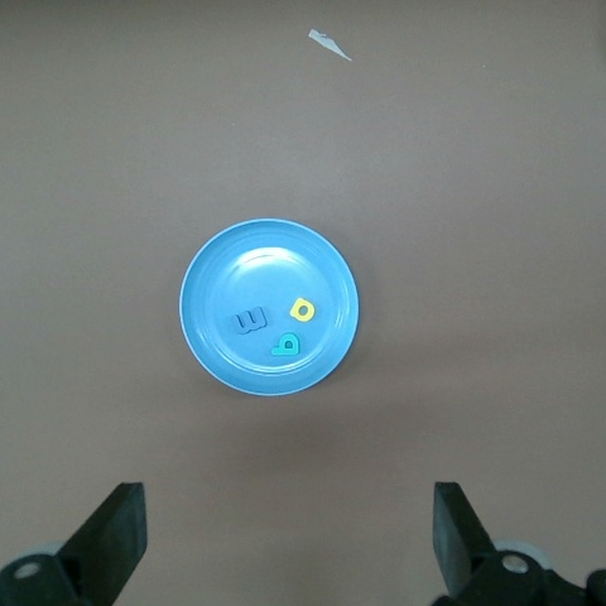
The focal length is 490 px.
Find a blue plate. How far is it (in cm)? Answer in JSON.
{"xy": [269, 291], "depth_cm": 55.9}
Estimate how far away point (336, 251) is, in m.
0.535
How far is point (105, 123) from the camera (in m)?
0.541
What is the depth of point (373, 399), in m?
0.579
